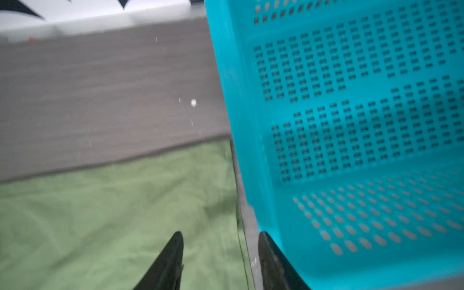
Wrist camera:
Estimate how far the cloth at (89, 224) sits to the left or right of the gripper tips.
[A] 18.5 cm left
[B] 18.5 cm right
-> A
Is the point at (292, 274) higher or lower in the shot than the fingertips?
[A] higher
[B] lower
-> B
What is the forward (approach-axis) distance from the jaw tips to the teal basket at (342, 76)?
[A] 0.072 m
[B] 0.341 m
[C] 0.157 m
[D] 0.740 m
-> C
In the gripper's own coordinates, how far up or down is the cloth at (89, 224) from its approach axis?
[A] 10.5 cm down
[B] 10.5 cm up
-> A
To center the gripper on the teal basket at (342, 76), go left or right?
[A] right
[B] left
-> A
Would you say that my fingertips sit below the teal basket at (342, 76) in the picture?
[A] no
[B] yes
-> B
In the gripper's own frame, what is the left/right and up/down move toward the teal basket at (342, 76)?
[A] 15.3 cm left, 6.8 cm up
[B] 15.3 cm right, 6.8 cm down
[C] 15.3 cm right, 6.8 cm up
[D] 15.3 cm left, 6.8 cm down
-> C
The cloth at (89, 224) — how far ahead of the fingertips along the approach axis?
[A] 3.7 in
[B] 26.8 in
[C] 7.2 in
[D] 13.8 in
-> A
